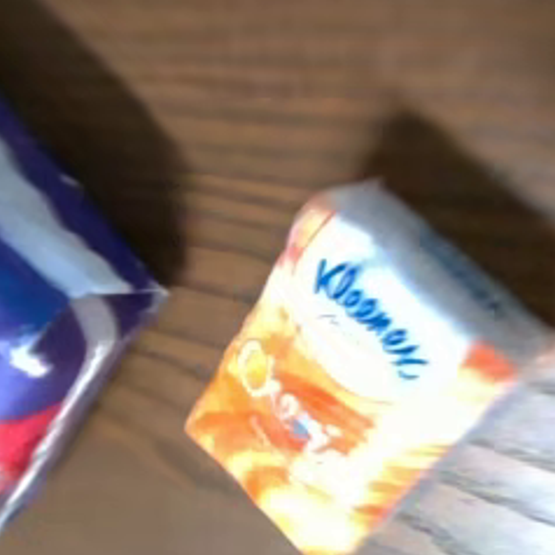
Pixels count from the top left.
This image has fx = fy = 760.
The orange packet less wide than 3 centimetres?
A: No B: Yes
A

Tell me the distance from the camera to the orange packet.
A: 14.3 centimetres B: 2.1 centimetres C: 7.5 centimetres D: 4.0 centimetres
A

